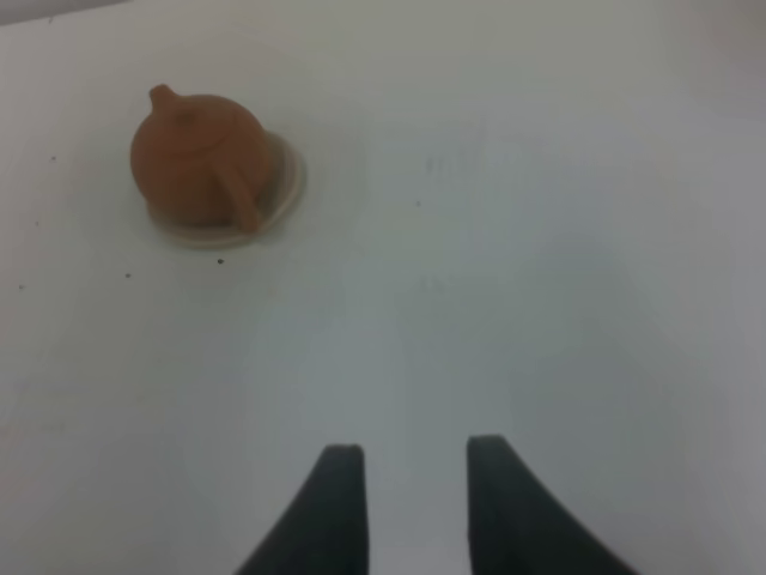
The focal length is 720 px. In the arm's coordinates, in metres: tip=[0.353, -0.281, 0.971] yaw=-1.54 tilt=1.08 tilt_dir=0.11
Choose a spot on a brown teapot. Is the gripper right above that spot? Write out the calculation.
Brown teapot: pixel (204, 156)
Where the gripper would land: below the image
Error right in the image ≈ -0.133 m
Error up in the image ≈ 0.288 m
Image right, in the arm's axes = (cos(yaw), sin(yaw)) = (cos(-1.54), sin(-1.54)) = (0.031, -1.000)
Image up, in the arm's axes = (-sin(yaw), cos(yaw)) = (1.000, 0.031)
Move = error right * image right + error up * image up = -0.133 * (0.031, -1.000) + 0.288 * (1.000, 0.031) = (0.284, 0.142) m
Target = tip + move = (0.353, -0.281) + (0.284, 0.142) = (0.637, -0.139) m
Length of the move = sqrt(0.284^2 + 0.142^2) = 0.318 m
Lined up (within 0.02 m)? 0.318 >= 0.02, so no
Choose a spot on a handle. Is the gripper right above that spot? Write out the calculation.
Handle: pixel (245, 210)
Where the gripper would land: below the image
Error right in the image ≈ -0.117 m
Error up in the image ≈ 0.274 m
Image right, in the arm's axes = (cos(yaw), sin(yaw)) = (cos(-1.54), sin(-1.54)) = (0.031, -1.000)
Image up, in the arm's axes = (-sin(yaw), cos(yaw)) = (1.000, 0.031)
Move = error right * image right + error up * image up = -0.117 * (0.031, -1.000) + 0.274 * (1.000, 0.031) = (0.270, 0.125) m
Target = tip + move = (0.353, -0.281) + (0.270, 0.125) = (0.623, -0.156) m
Length of the move = sqrt(0.270^2 + 0.125^2) = 0.298 m
Lined up (within 0.02 m)? 0.298 >= 0.02, so no
